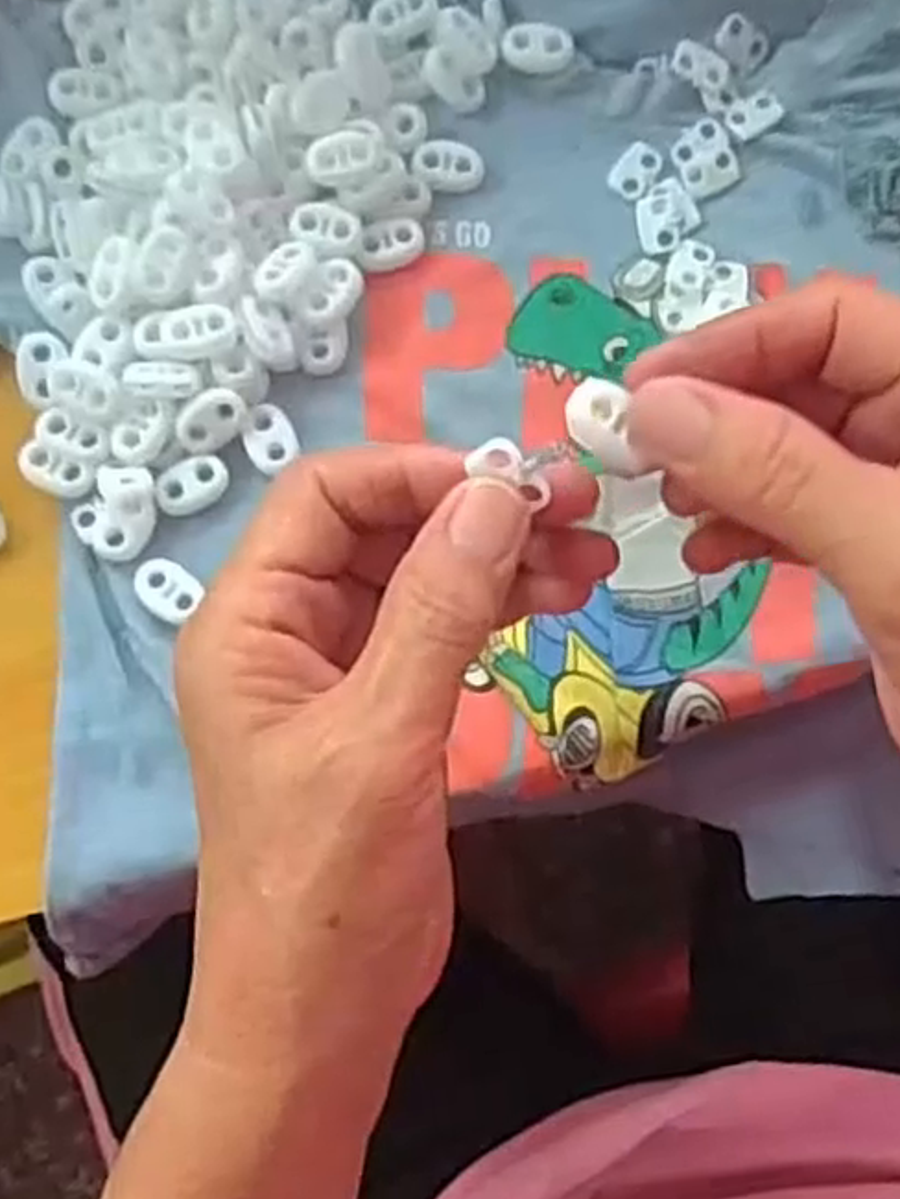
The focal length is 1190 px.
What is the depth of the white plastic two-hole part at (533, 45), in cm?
37.8
